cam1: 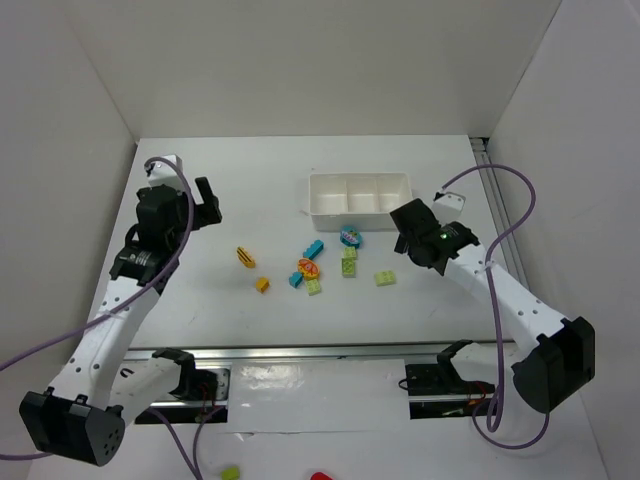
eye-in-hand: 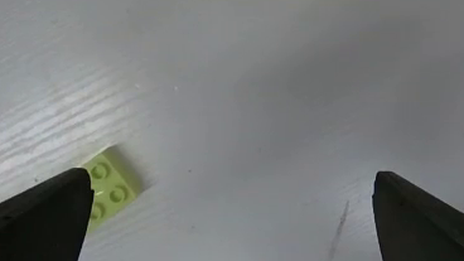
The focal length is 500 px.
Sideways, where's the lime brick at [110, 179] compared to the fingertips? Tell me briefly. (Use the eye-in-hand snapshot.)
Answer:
Just about 72 millimeters left.
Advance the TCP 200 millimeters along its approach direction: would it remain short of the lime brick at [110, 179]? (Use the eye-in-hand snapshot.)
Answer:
no
